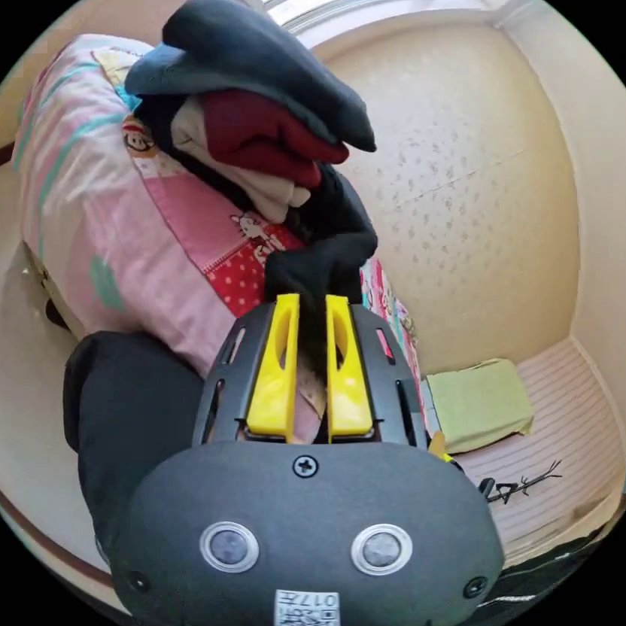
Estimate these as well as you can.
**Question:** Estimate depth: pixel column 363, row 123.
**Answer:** Approximately 224 mm.

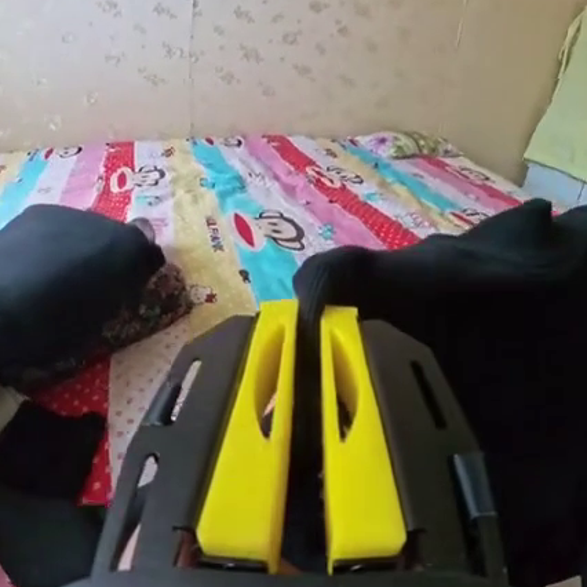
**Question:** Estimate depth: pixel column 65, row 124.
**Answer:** Approximately 1456 mm.

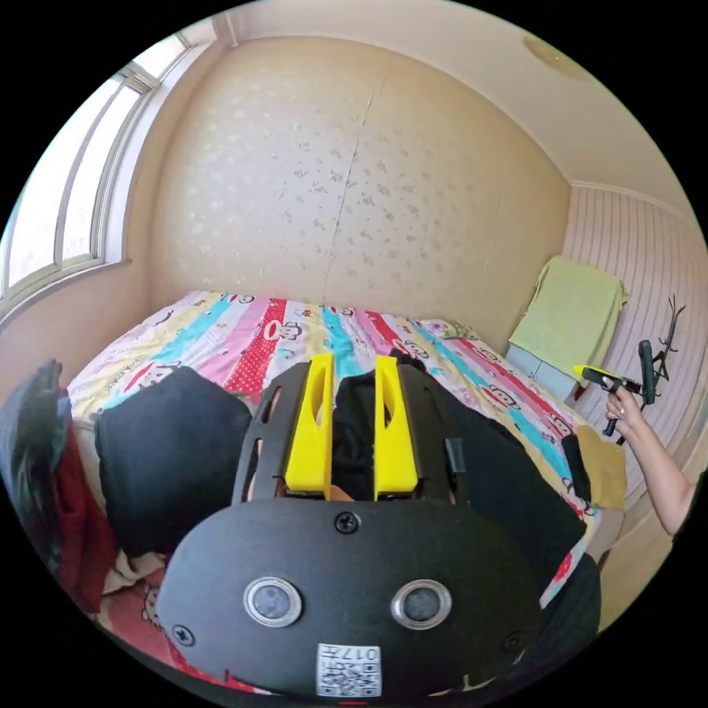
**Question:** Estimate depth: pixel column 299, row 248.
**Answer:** Approximately 1264 mm.

